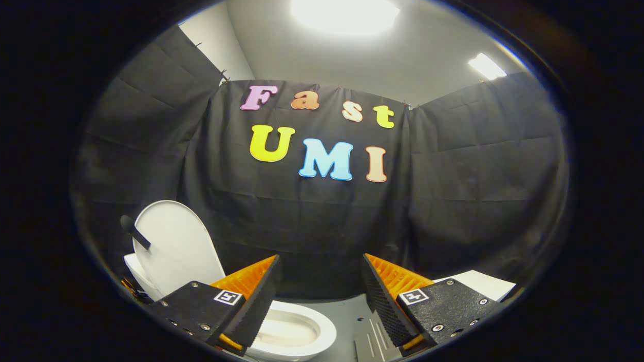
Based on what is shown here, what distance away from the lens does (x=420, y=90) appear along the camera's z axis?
149.5 centimetres

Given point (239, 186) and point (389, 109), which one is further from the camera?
point (389, 109)

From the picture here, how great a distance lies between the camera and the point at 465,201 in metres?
0.700

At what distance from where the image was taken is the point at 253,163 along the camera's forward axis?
107.3 cm

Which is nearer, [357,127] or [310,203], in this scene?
[310,203]

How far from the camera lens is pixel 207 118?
3.358ft

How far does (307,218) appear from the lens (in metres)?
1.024

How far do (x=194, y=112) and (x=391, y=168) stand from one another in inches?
63.74

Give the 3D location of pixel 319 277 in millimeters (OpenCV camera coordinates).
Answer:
(-24, 741, 962)

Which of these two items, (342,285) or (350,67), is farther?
(350,67)

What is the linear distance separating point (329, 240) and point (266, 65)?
266.6 centimetres

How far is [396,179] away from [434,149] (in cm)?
39.5

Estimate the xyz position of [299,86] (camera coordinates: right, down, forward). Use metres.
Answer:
(-0.206, -0.958, 1.249)

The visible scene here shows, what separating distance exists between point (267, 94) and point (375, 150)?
1038 mm

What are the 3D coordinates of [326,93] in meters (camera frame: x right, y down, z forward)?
(0.032, -0.864, 1.261)

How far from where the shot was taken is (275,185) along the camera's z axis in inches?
41.46

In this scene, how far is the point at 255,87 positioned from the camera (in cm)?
118.4

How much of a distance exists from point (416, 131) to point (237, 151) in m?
1.402

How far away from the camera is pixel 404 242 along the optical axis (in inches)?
39.40

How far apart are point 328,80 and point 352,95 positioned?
2.799 feet

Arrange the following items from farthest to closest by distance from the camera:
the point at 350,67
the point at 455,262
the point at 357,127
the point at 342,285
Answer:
the point at 350,67 → the point at 357,127 → the point at 342,285 → the point at 455,262

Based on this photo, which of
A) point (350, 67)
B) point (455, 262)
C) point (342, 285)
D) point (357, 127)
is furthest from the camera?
point (350, 67)

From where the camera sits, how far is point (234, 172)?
1035 mm
